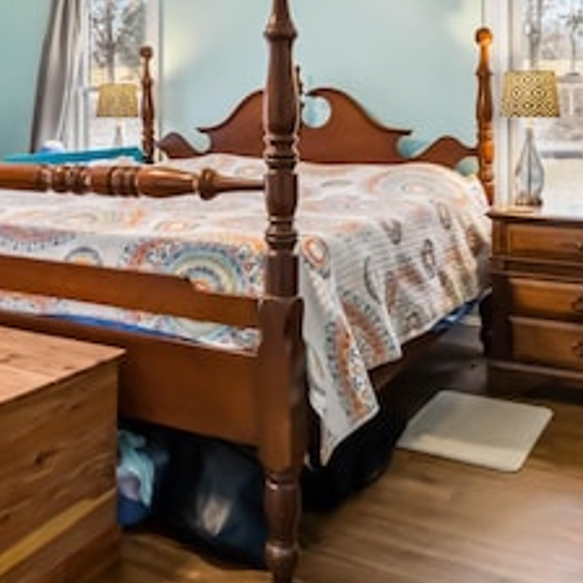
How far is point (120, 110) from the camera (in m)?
4.84
